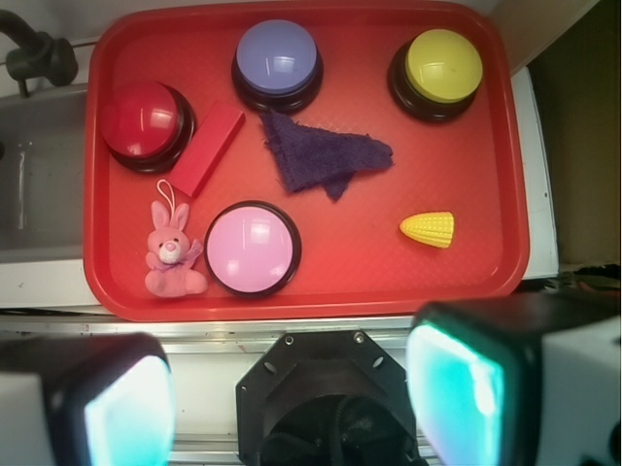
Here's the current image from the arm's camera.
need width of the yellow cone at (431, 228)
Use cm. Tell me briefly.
A grasp on the yellow cone at (431, 228) requires a jaw opening of about 2.7cm.
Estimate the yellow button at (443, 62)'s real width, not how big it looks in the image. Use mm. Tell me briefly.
The yellow button at (443, 62) is roughly 67mm across.
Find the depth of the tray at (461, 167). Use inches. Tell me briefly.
Relative to the camera, the tray at (461, 167) sits at a depth of 11.8in.
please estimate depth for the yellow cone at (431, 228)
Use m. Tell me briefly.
In this image, the depth of the yellow cone at (431, 228) is roughly 0.270m.
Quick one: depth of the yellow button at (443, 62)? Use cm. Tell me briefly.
Seen from the camera, the yellow button at (443, 62) lies at a depth of 26.5cm.
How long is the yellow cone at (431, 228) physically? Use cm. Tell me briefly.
Measured along its longest side, the yellow cone at (431, 228) is about 4.3cm.
